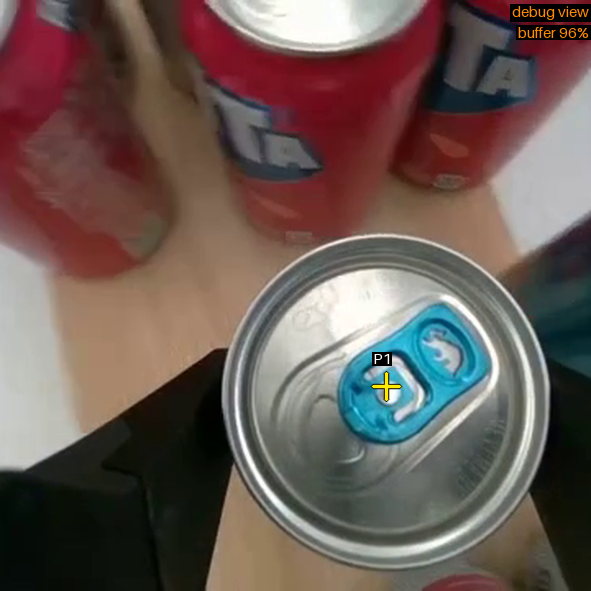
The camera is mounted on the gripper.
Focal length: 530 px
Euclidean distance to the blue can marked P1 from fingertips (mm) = 26
